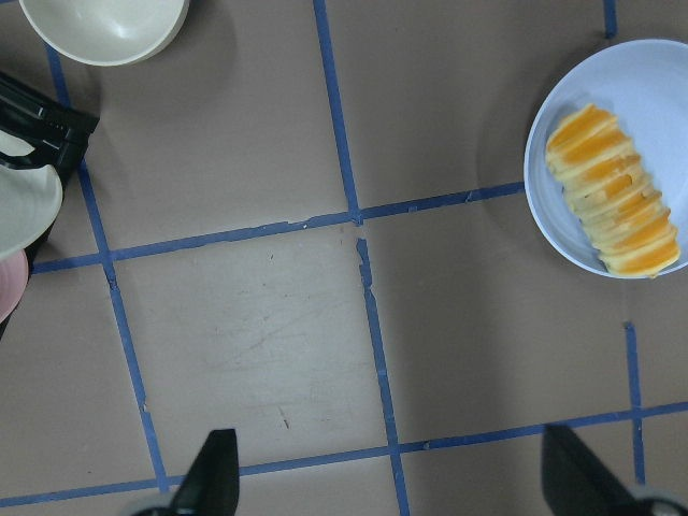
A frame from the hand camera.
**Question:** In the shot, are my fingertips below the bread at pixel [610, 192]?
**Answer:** Yes.

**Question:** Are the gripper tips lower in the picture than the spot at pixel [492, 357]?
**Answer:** Yes.

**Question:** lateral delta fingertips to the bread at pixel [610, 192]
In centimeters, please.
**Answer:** Right by 19.9cm.

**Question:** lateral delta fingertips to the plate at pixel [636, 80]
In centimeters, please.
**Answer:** Right by 23.6cm.

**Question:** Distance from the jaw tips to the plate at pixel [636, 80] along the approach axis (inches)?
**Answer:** About 11.6in.

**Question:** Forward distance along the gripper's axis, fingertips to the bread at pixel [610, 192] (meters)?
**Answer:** About 0.257m.

